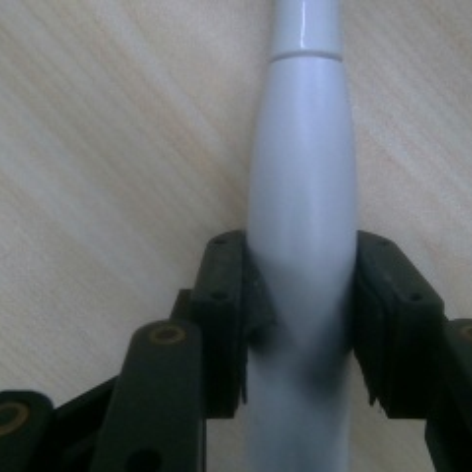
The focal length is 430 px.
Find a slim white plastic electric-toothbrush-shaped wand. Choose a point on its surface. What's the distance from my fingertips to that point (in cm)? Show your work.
Where the fingertips would meet: pixel (290, 260), depth ≈ 11.2 cm
Slim white plastic electric-toothbrush-shaped wand: pixel (303, 197), depth ≈ 8.1 cm
Ahead = object depth − fingertip depth = 8.1 − 11.2 = -3.1 cm
Right of the fingertips ≈ 0.0 cm
Down from the fingertips ≈ -1.4 cm
Distance = √(ahead² + right² + down²) = √((-3.1)² + 0.0² + (-1.4)²) = 3.4 cm
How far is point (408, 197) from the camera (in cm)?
11.0
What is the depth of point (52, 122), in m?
0.11
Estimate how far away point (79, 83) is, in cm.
10.6
